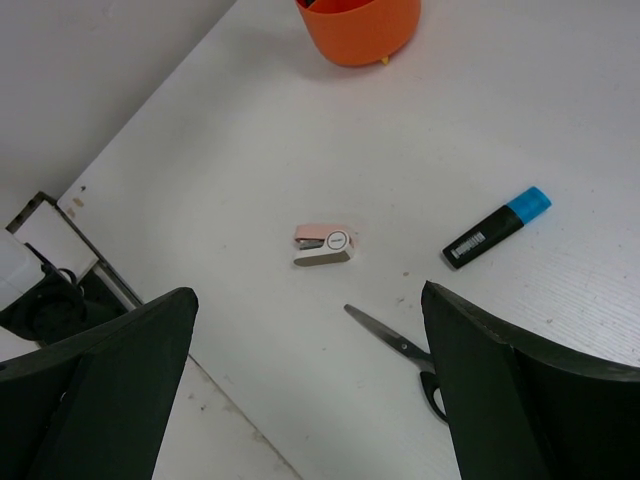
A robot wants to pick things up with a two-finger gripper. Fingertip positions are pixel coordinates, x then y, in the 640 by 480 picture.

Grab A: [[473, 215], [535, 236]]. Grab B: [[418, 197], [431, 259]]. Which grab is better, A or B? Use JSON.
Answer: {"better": "A", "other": "misses"}

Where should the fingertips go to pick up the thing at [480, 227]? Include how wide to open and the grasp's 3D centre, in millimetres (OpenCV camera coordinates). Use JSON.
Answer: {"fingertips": [[478, 212], [513, 249]], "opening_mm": 49, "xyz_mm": [165, -12, 374]}

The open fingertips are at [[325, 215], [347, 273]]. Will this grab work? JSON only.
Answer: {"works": true}

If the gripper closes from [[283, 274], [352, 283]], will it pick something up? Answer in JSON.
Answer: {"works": false, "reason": "misses"}

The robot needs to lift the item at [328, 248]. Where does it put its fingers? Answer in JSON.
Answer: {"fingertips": [[323, 272], [328, 221]]}

